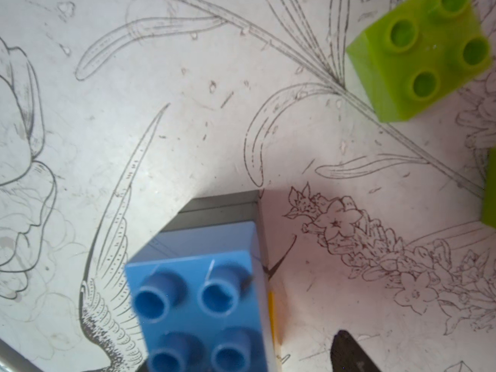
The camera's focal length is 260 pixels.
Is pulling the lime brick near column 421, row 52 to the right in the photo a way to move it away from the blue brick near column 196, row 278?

Yes.

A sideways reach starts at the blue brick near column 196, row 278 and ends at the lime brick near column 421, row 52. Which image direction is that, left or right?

Right.

